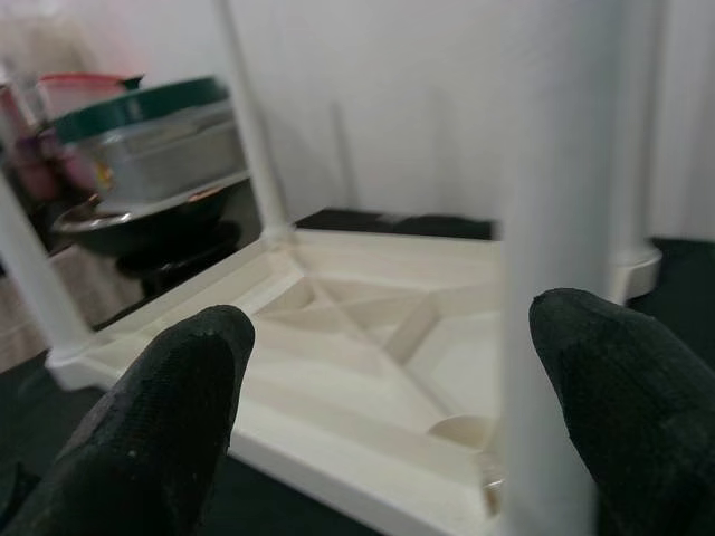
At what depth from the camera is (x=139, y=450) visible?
61mm

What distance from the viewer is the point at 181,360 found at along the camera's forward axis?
73 millimetres

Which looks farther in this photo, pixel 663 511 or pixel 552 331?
pixel 552 331

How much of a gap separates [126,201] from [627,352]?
2.991 feet

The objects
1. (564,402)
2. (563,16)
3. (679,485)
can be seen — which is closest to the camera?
(679,485)

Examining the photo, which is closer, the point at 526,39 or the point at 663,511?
the point at 663,511

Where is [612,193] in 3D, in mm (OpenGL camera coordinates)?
(80, 23, -144)

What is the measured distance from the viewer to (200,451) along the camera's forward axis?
0.235 ft

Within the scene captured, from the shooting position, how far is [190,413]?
0.071 metres

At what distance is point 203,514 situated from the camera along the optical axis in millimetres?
73

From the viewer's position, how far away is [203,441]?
7.3cm

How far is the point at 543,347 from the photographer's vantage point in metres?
0.094

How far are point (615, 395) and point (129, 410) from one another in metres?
0.073

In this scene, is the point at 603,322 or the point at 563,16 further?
the point at 563,16

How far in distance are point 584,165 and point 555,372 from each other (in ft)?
0.258

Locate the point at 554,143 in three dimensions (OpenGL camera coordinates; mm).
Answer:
(59, 38, -139)

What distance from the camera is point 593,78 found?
0.132 meters

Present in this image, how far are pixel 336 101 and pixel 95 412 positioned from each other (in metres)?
0.808

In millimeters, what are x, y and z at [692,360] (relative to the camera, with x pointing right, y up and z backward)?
(49, -14, -67)

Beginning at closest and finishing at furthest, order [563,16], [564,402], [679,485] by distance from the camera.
[679,485]
[564,402]
[563,16]

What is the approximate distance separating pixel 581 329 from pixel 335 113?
0.796m

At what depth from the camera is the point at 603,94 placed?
133 millimetres
